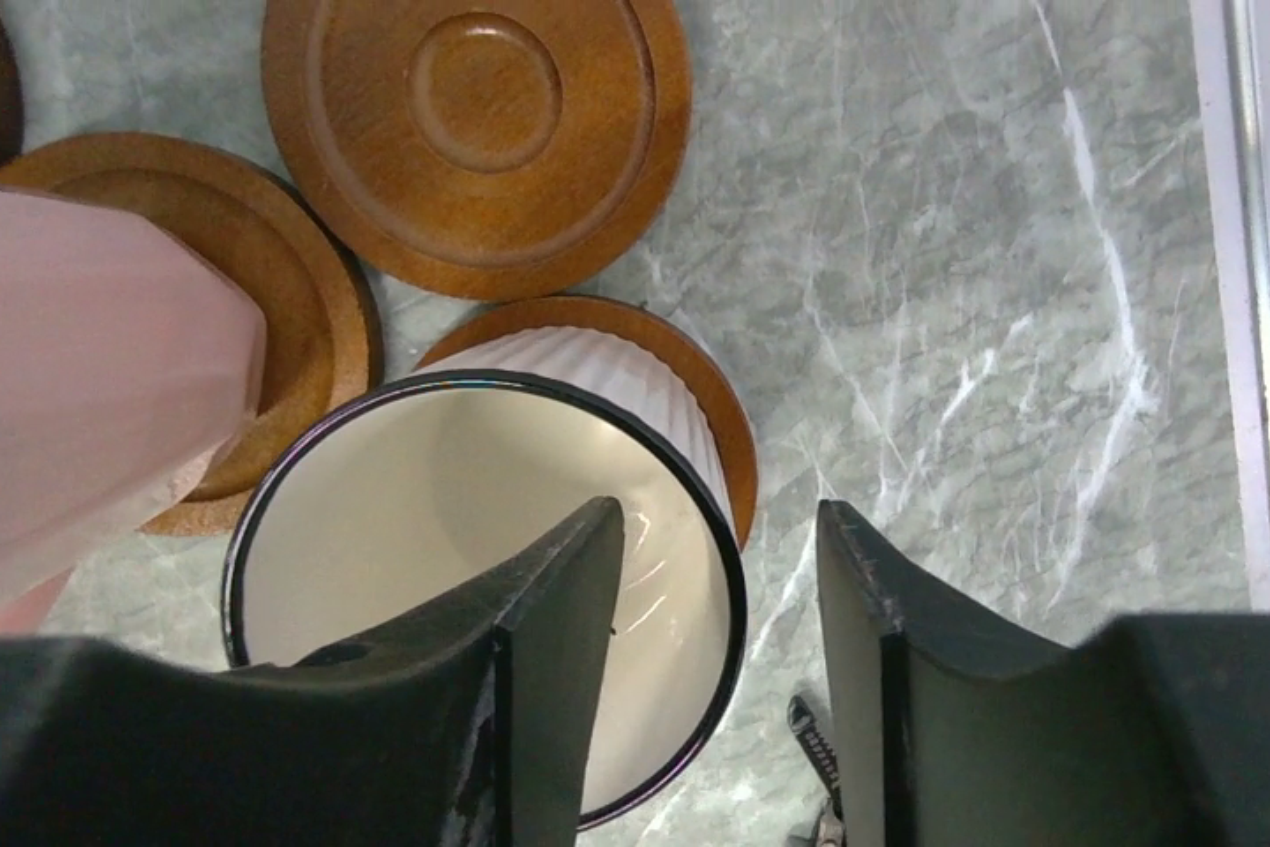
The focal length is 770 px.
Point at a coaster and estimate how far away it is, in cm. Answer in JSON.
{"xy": [478, 119], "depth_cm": 20.4}
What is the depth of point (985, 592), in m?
0.255
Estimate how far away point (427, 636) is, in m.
0.082
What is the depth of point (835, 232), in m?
0.225
